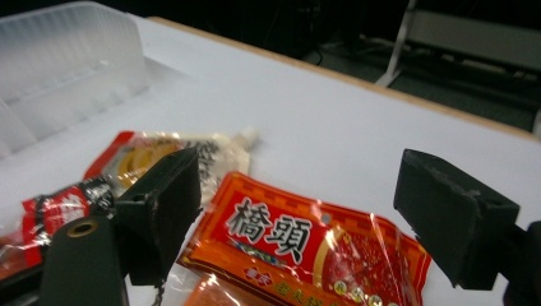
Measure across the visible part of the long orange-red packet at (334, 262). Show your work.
True size ≈ 16.9 cm
Endpoints: (201, 221), (421, 289)
Size in pixels = √((421 − 201)² + (289 − 221)²) = 230 px
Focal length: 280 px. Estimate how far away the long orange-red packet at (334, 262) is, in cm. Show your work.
Distance from the camera = focal length × true size / size in pixels = 280 × 16.9 / 230 = 20.6 cm
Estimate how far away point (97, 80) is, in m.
0.34
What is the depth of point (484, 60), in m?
1.36
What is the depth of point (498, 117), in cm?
138.2
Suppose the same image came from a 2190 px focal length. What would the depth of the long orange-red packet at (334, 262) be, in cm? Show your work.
Distance from the camera = focal length × true size / size in pixels = 2190 × 16.9 / 230 = 160.9 cm
